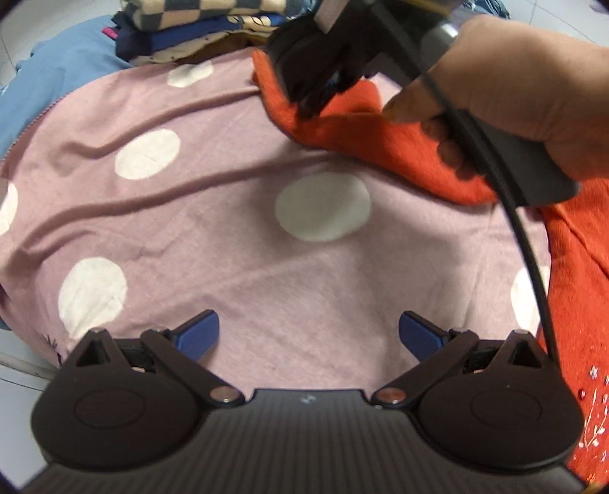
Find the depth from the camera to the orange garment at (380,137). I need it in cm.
Maybe 22.2 cm.

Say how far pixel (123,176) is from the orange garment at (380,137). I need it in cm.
I get 24.4 cm.

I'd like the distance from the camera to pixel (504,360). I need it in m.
About 0.067 m from the camera.

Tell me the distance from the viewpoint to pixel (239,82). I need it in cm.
Around 30.9 cm.

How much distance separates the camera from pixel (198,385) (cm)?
Maybe 6.2 cm.

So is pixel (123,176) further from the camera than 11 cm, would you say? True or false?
True

